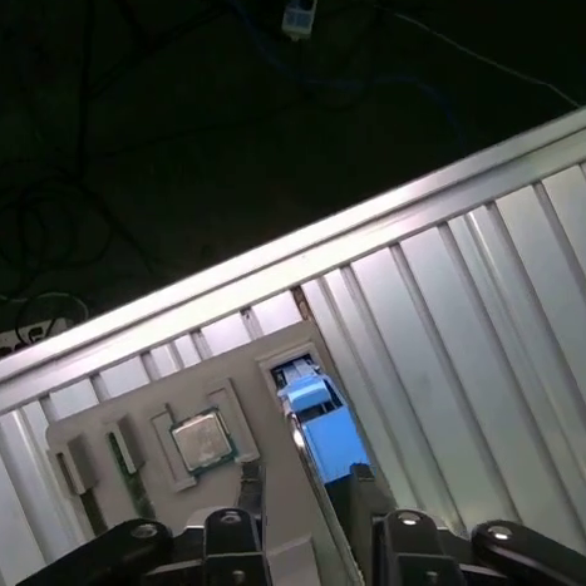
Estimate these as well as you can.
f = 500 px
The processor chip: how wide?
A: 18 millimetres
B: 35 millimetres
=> B: 35 millimetres
